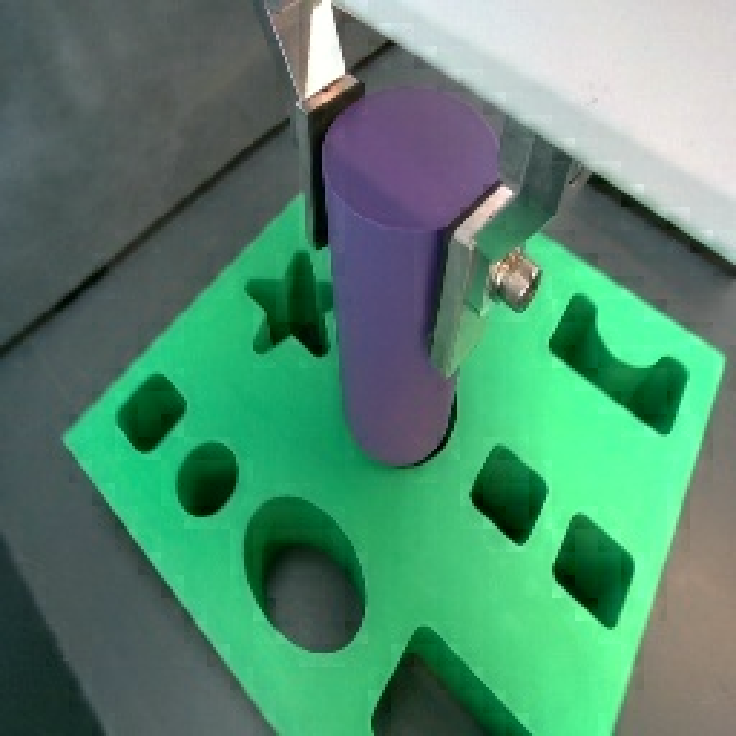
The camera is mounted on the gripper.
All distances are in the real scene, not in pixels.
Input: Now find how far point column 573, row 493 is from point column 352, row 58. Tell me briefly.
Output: approx 13.6 inches
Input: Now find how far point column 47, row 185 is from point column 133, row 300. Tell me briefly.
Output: approx 2.9 inches
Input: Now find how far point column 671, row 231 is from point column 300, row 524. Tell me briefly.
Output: approx 12.4 inches
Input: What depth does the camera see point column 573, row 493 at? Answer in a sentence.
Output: I'd say 7.6 inches.
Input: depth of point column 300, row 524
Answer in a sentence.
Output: It's roughly 8.3 inches from the lens.
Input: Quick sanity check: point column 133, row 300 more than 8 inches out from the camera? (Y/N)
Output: Y.
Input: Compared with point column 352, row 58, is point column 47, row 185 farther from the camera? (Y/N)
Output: N.
